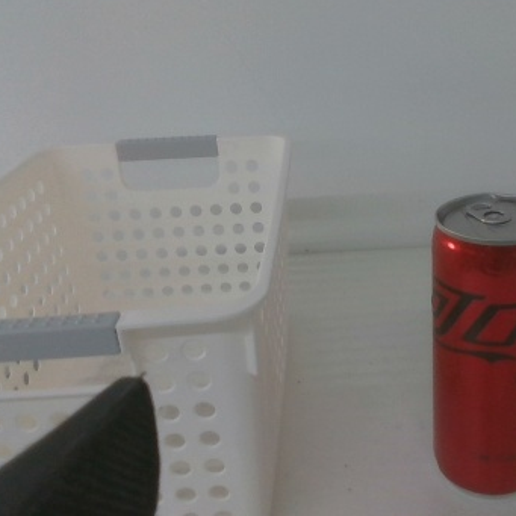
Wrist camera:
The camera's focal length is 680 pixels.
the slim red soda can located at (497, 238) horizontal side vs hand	right
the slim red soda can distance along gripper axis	162 mm
